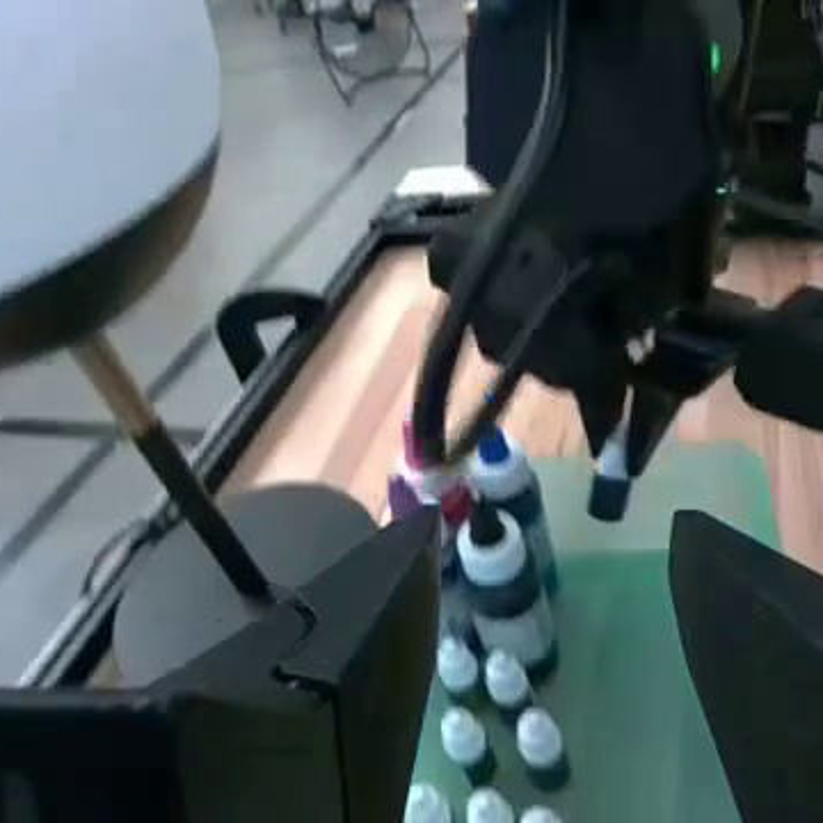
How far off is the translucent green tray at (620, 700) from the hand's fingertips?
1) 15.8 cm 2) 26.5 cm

2) 26.5 cm

